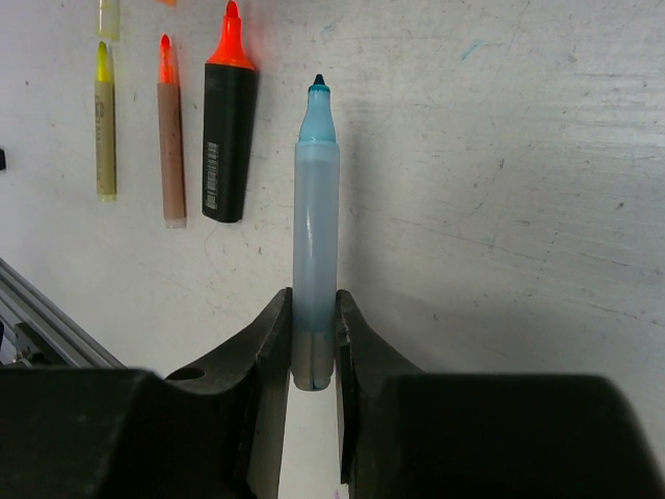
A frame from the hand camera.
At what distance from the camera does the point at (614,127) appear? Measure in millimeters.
It's roughly 110 mm from the lens.
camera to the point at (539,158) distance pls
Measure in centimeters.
I'd estimate 12.3 cm.
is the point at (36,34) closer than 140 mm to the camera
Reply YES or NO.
NO
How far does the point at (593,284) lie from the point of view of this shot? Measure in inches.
Around 4.7 in.
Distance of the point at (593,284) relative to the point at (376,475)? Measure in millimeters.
roughly 101 mm
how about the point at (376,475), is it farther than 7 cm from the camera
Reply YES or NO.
NO
